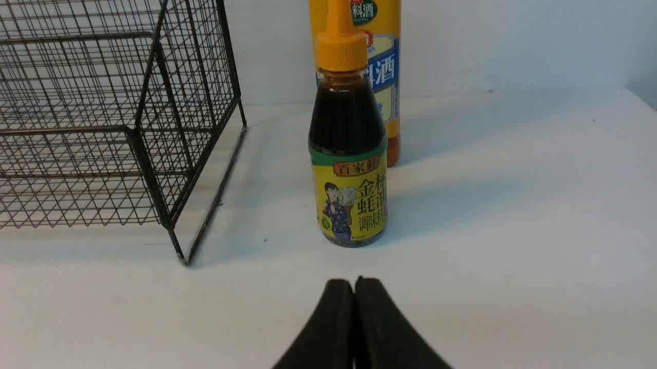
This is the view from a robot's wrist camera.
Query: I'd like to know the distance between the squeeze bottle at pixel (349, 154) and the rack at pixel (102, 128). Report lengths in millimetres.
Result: Around 155 mm.
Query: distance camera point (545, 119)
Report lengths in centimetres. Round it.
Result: I'd estimate 52 cm.
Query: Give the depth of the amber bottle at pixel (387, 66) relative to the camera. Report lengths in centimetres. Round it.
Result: Maybe 39 cm.
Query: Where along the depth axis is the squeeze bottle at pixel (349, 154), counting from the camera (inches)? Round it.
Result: 12 in, roughly.
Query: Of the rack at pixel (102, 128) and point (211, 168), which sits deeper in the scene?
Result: Point (211, 168) is the more distant one.
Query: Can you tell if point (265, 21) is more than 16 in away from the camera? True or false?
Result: true
